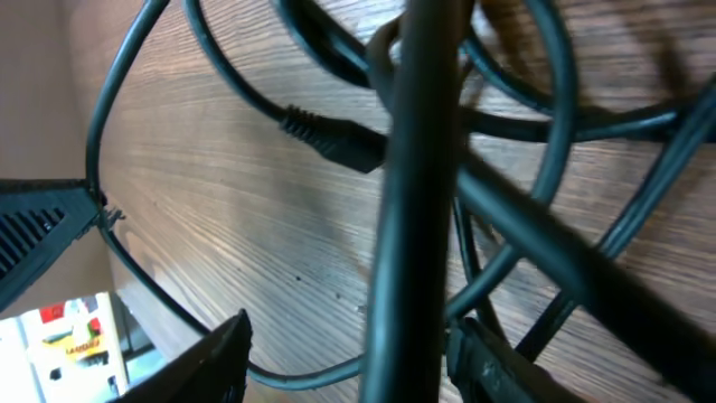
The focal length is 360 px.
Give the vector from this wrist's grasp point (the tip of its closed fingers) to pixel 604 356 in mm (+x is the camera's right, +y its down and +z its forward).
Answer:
(78, 14, 17)

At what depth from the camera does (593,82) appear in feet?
0.33

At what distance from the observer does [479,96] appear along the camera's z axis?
0.408ft

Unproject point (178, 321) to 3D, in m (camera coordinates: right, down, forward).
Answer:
(-0.224, 0.155, 0.459)

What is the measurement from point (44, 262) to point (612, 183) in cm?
24.4

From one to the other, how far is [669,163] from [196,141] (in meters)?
0.30

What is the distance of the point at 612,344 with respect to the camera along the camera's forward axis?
11.0 centimetres

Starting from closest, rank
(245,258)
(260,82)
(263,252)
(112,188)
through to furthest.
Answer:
(260,82), (263,252), (245,258), (112,188)

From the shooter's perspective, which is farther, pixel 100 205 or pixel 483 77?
pixel 100 205

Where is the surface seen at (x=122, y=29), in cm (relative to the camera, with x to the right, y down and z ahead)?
(-24.9, -18.3, 38.5)

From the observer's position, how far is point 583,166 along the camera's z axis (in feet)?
0.35

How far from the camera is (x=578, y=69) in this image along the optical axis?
102mm

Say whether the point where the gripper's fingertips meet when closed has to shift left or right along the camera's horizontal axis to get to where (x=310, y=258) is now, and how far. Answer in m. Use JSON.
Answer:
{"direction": "left", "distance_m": 0.026}

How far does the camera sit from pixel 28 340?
1.73 meters

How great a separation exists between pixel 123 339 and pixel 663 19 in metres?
2.36

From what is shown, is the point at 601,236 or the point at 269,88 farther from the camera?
the point at 269,88

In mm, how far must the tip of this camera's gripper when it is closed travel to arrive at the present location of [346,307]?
109

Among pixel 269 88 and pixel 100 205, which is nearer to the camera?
pixel 100 205

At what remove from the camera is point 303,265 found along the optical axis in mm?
223

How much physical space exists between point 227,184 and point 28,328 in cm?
215.8

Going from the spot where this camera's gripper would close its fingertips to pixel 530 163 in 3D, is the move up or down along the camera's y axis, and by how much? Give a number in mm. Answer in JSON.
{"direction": "up", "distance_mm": 47}

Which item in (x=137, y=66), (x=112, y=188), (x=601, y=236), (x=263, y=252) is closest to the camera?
(x=601, y=236)

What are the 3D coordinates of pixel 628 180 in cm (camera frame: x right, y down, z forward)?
(7.6, -0.5, 9.9)

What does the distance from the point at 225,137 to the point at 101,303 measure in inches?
79.25

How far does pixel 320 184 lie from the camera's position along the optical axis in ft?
0.64

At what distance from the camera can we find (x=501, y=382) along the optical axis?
0.07 metres

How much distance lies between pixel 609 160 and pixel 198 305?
39.0 cm
